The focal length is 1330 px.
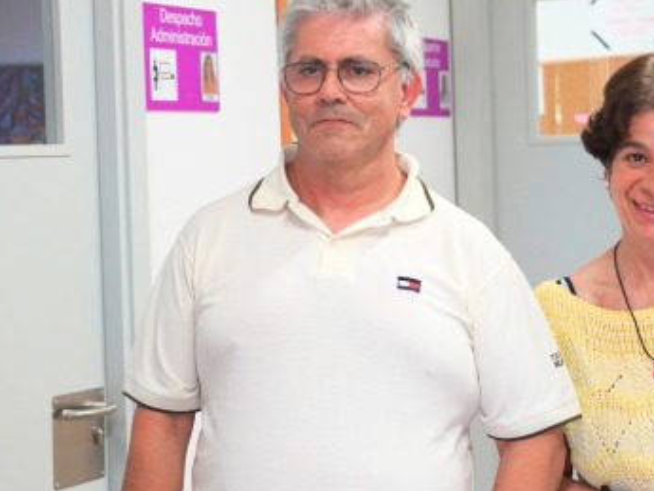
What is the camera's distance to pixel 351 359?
171 centimetres

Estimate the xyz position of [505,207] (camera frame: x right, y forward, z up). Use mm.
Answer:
(505, 3870, 110)

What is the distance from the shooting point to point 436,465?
68.1 inches

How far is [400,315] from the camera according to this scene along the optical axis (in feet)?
5.64

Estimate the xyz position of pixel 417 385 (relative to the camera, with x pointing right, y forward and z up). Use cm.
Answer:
(11, 172, -18)

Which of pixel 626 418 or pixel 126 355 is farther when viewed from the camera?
pixel 126 355

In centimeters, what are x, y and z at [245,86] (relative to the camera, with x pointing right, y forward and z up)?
(-18, 292, 35)

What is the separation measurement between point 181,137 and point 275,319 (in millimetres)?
1054

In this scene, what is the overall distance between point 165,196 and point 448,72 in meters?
1.40

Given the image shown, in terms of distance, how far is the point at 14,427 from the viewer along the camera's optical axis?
7.64 ft

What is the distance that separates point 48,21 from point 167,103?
324mm

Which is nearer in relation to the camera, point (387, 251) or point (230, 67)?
point (387, 251)

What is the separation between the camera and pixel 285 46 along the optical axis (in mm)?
1829

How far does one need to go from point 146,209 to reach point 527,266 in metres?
1.57

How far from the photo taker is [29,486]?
2.37 meters

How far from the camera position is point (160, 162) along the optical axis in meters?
2.64

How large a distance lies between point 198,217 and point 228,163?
38.8 inches

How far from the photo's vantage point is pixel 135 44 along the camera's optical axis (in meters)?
2.52

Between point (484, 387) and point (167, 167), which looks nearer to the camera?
point (484, 387)

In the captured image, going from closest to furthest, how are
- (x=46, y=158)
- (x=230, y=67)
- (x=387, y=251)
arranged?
(x=387, y=251)
(x=46, y=158)
(x=230, y=67)

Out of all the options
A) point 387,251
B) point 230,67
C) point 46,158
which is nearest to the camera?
point 387,251

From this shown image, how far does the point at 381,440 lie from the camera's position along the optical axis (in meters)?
1.70

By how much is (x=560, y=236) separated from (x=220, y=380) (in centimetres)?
219
